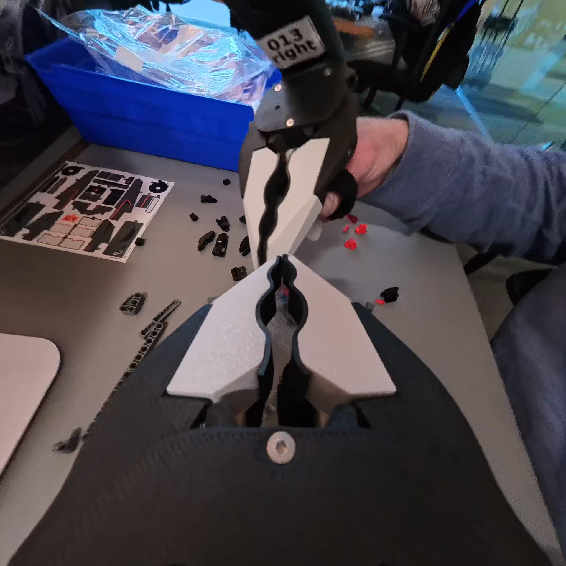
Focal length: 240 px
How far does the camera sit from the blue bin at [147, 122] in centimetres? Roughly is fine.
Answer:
around 33 centimeters
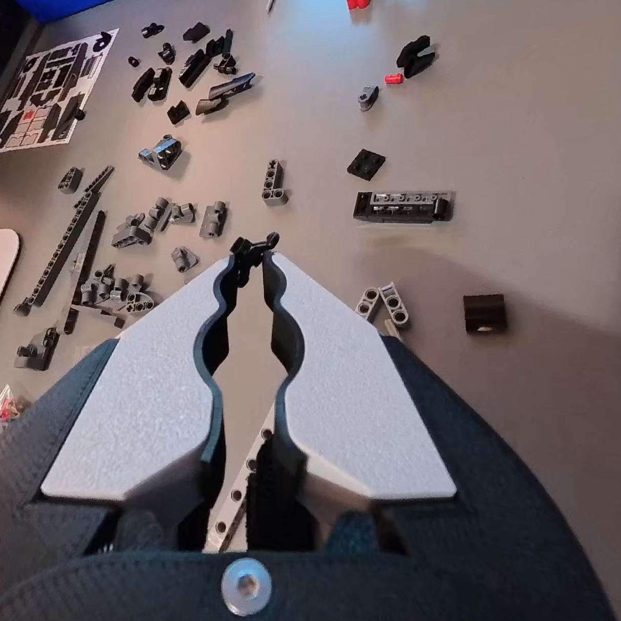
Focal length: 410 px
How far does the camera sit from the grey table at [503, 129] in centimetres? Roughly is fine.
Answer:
around 23 centimeters
